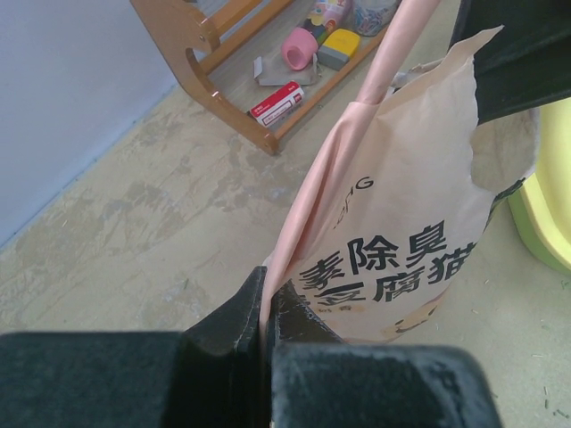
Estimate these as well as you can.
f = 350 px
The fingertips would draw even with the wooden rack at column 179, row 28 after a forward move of 282 millimetres.
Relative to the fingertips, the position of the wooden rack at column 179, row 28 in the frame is higher.
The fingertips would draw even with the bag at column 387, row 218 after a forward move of 16 millimetres.
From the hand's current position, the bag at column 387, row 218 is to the right.
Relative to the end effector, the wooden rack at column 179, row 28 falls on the left.
